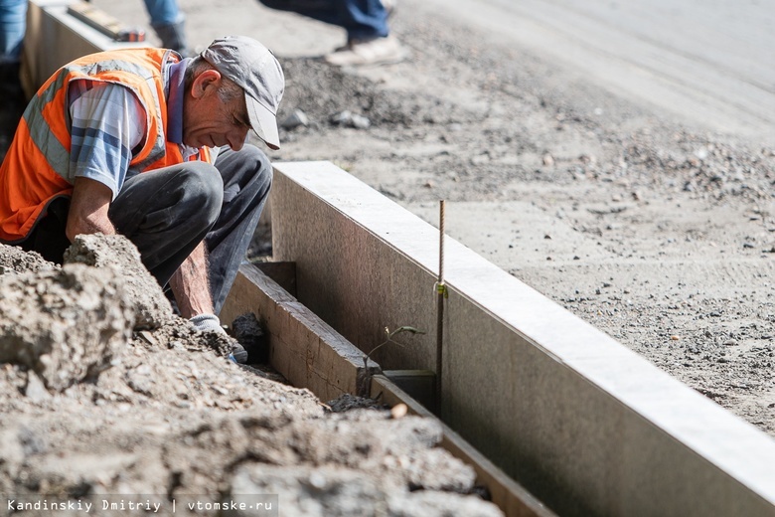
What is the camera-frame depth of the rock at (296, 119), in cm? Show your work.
Edge pixels: (280, 124), (308, 118)
True size across the view ≈ 20.2 cm
Size in the image = √((308 − 280)² + (124 − 118)²) = 29 px
Focal length ≈ 2250 px
Depth = focal length × true size ÷ size in the image = 2250 × 20.2 ÷ 29 = 1567.2 cm
